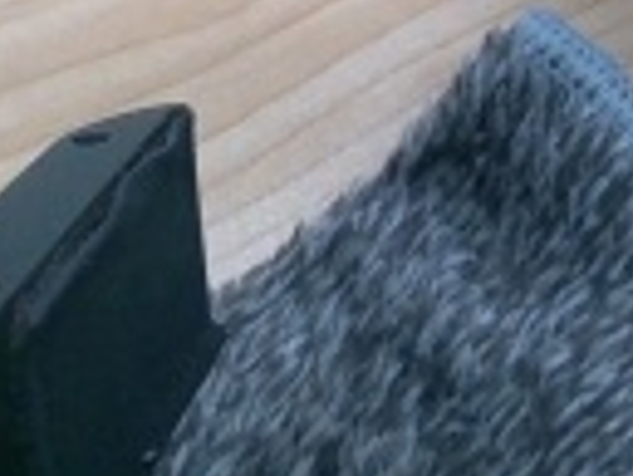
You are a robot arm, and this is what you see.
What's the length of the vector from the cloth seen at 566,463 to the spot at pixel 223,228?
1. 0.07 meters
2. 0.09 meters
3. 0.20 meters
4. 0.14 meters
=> 1.
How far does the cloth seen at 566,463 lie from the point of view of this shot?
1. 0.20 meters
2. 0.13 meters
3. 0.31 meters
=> 2.
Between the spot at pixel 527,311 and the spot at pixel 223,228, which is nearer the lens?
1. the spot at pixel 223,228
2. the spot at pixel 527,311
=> 2.
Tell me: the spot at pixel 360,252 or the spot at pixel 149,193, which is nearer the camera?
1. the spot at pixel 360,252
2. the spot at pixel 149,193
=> 2.
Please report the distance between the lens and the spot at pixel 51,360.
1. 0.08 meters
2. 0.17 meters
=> 1.
